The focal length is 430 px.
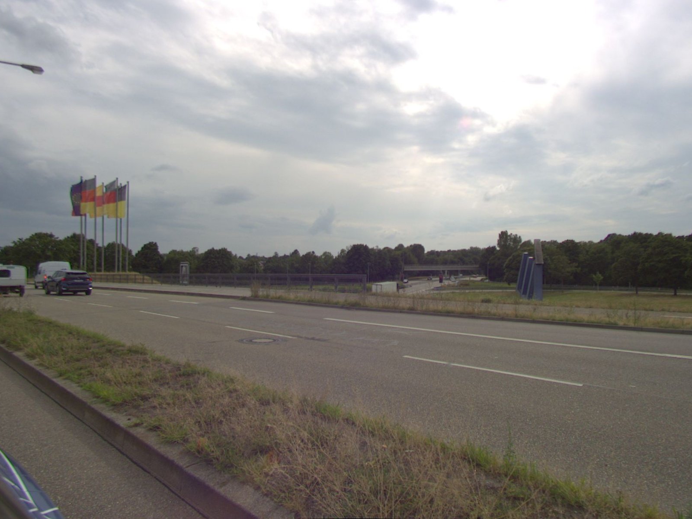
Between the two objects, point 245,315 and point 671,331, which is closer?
point 671,331

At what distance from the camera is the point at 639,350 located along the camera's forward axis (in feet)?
29.0

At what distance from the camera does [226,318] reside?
49.2ft

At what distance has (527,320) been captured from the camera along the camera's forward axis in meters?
14.4

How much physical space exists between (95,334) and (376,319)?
8636 millimetres

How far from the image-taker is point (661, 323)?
43.5 ft

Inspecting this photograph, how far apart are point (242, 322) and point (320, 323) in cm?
244

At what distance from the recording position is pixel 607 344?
975 centimetres

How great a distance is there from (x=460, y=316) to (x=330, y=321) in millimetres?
4900

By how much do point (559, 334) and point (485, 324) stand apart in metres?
2.53

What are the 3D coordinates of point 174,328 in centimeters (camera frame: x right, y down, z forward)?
(-466, 181, 1185)

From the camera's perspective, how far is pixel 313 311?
60.4ft

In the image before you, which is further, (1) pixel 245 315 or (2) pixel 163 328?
(1) pixel 245 315

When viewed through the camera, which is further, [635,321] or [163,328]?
[635,321]

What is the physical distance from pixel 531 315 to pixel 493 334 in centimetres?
437

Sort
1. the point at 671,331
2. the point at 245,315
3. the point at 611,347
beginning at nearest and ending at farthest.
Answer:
1. the point at 611,347
2. the point at 671,331
3. the point at 245,315

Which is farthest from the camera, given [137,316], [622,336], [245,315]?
[245,315]

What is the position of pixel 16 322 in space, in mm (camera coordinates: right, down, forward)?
(-7313, 1359, 9768)

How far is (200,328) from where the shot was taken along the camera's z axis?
466 inches

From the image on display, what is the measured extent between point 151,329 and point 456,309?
1053 cm

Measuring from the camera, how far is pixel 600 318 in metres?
14.2

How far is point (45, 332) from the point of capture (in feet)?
27.8

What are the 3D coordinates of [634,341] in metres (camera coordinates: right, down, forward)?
(7.05, 1.94, 10.38)
